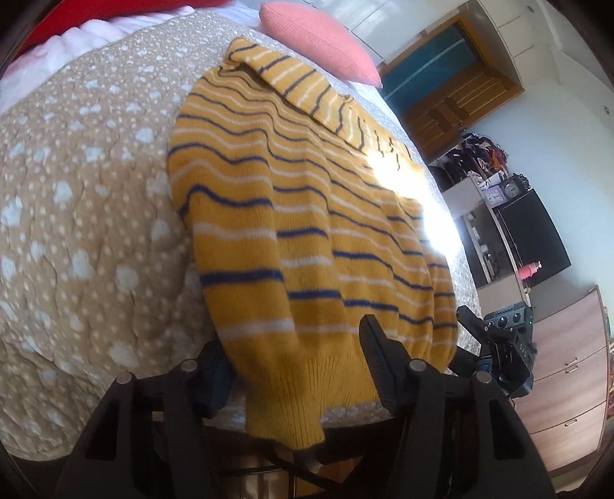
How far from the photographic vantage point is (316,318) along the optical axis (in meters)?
0.131

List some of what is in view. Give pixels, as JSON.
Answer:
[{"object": "spotted tan bedspread", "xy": [85, 215]}]

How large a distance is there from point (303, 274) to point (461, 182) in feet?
6.827

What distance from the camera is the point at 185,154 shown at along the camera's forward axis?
0.118m

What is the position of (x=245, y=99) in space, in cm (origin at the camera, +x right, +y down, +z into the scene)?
(-5.9, -15.5, 19.0)

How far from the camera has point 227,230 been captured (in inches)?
4.18

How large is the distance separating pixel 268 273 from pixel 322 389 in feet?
0.253

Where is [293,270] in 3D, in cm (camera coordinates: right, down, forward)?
(-0.7, 0.8, 13.6)

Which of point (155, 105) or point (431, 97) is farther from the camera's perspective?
point (431, 97)

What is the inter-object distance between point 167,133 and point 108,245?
3.65 inches

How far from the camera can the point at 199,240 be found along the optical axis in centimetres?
9.8

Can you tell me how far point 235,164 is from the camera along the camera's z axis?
13.3 cm

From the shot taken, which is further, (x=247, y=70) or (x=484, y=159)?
(x=484, y=159)

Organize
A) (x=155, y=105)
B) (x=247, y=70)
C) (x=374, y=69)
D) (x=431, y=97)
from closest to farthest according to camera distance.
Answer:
(x=155, y=105)
(x=247, y=70)
(x=374, y=69)
(x=431, y=97)

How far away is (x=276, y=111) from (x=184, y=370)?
24.1cm

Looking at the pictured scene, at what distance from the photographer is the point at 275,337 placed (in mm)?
96

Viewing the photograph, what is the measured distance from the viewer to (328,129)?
0.277 m

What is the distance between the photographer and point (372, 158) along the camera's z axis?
1.063 ft
